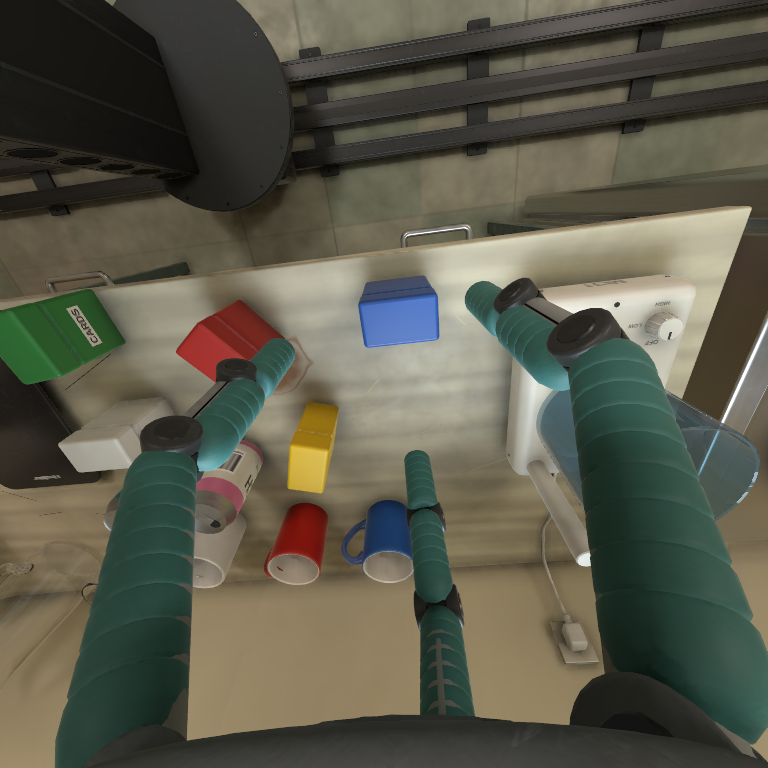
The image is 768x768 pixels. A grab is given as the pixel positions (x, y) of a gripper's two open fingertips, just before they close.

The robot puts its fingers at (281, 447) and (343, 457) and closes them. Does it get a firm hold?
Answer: Yes

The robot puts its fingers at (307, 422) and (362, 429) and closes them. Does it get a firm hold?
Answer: No

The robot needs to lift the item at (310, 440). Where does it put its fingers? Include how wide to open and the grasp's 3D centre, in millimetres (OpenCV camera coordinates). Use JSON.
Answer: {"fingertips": [[285, 449], [338, 456]], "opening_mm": 67, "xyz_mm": [-91, 88, 411]}

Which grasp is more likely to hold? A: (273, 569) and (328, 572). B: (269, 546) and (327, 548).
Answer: B

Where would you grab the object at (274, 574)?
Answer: [[269, 545], [326, 556]]

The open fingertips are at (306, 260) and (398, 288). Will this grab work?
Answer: No

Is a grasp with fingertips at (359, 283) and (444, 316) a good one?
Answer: Yes

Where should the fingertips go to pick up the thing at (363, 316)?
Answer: [[383, 275], [407, 345]]

